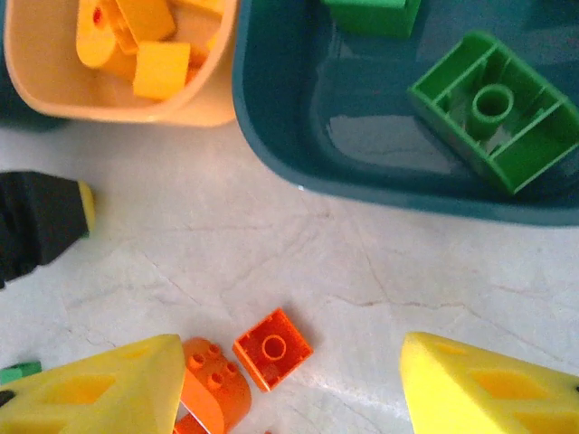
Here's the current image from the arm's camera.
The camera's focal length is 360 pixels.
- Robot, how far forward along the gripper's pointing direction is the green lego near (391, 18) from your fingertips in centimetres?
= 12.6
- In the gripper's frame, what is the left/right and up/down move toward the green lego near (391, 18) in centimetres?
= right: 4.8 and up: 8.4
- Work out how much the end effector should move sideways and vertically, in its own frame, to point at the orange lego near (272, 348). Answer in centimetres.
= left: 0.9 and down: 7.8
